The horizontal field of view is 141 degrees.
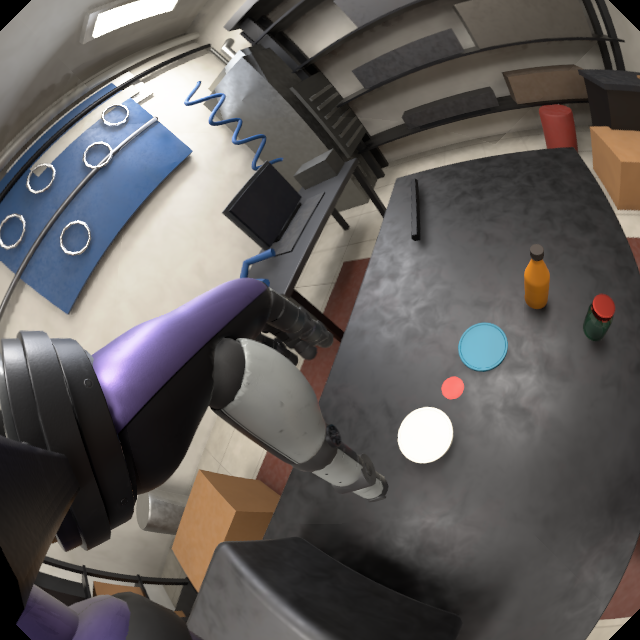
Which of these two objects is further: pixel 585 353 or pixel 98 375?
pixel 585 353

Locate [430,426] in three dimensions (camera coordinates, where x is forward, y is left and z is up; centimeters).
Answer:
(48.6, -23.5, -22.6)

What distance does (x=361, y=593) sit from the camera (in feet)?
1.00

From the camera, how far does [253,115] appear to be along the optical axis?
212.9 centimetres

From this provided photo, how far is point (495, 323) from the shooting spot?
54.9 centimetres

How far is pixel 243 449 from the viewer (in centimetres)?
201.6

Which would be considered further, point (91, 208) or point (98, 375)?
point (91, 208)

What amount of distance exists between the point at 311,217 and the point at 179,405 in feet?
6.13

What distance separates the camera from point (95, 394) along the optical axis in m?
0.06

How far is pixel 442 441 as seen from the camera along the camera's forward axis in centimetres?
45.2

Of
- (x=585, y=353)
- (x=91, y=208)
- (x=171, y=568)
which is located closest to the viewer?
(x=585, y=353)

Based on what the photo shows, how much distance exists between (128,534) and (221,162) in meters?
4.29

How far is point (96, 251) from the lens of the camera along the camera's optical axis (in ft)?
5.09

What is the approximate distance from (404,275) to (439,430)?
20.50 inches

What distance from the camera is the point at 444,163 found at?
2351mm

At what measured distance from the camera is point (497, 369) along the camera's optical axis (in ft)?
1.62

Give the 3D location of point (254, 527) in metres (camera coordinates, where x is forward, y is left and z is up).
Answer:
(1.102, 0.369, -1.168)

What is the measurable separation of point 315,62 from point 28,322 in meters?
4.00

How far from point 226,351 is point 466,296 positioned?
0.69 m

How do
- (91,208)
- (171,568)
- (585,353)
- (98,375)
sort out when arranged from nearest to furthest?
1. (98,375)
2. (585,353)
3. (91,208)
4. (171,568)

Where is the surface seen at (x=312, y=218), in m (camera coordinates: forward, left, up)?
(1.765, 0.054, 0.728)

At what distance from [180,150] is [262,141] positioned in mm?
883

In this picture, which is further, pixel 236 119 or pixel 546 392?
pixel 236 119
